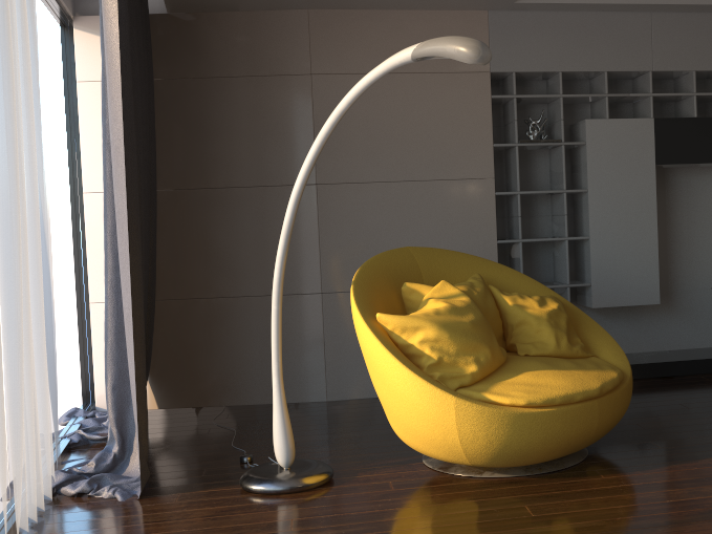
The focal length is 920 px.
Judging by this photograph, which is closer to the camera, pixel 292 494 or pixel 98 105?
pixel 292 494

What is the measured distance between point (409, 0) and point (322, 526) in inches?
135

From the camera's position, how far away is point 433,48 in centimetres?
321

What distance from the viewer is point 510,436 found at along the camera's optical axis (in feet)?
12.2

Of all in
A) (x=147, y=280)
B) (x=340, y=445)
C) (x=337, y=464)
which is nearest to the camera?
(x=337, y=464)

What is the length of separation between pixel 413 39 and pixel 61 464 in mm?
3240

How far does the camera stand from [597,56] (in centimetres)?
604

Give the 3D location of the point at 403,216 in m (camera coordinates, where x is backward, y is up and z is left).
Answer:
(-6.02, 0.33, -0.31)

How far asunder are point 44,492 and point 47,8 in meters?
2.72

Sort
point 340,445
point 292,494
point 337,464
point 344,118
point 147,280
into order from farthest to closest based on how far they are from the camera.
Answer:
1. point 344,118
2. point 147,280
3. point 340,445
4. point 337,464
5. point 292,494

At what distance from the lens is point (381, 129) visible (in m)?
5.99

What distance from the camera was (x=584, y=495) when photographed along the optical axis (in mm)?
3636

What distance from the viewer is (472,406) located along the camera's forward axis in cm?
369

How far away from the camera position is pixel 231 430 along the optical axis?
211 inches

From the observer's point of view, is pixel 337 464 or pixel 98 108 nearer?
pixel 337 464

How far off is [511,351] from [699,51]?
2894 millimetres

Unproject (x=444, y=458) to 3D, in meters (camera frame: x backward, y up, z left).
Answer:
(-3.91, -0.81, -0.37)

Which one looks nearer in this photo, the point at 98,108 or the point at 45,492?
the point at 45,492

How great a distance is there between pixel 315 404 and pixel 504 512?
2.59m

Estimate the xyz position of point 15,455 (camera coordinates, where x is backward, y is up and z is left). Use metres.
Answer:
(-3.59, -0.68, 1.22)

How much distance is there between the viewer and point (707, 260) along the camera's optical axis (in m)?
6.53

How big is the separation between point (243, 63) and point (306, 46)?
16.1 inches

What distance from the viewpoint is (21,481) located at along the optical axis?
11.9 ft
